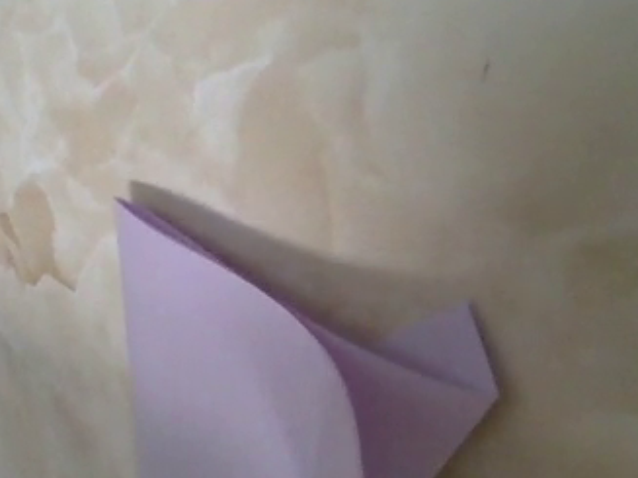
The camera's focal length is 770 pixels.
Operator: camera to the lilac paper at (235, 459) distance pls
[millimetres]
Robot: 128
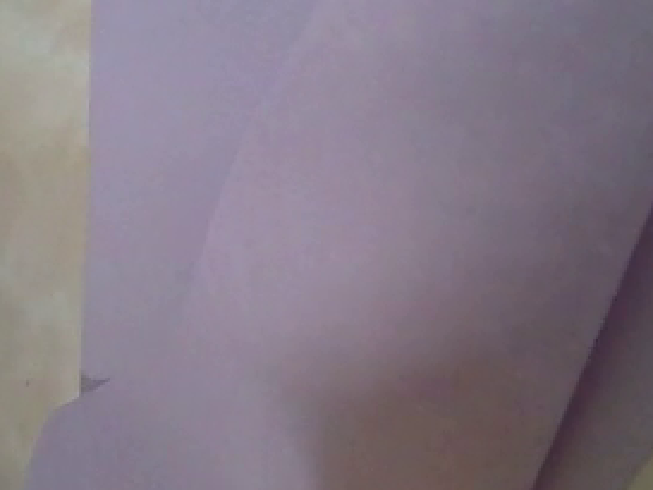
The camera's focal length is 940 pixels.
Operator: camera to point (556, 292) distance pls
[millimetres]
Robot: 76
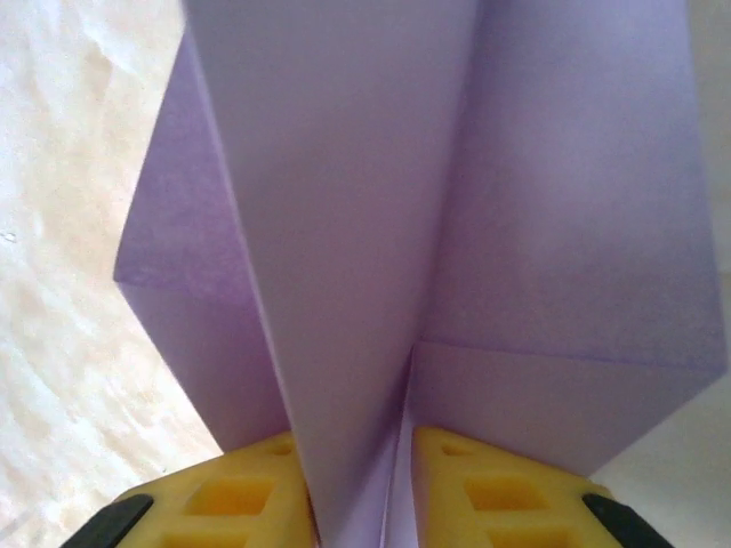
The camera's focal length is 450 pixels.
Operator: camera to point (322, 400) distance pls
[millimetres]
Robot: 63
